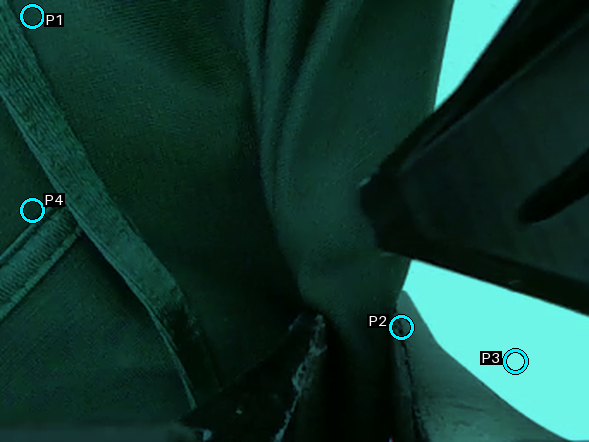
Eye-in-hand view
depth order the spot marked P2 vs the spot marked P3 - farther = spot marked P3
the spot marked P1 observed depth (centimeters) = 12
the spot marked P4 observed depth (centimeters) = 13
